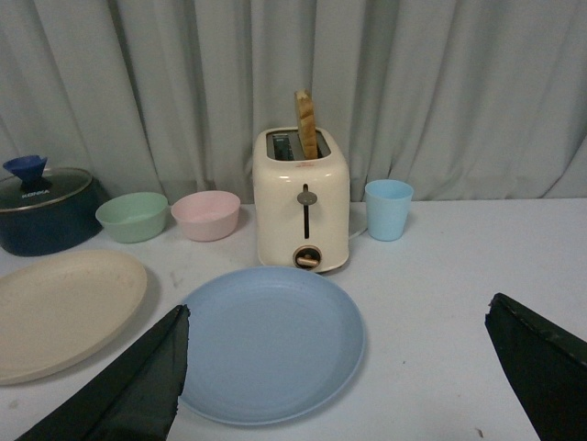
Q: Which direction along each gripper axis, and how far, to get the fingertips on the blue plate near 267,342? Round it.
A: 4 centimetres to the left, 26 centimetres down, 22 centimetres forward
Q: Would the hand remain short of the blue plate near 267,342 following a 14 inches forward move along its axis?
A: No
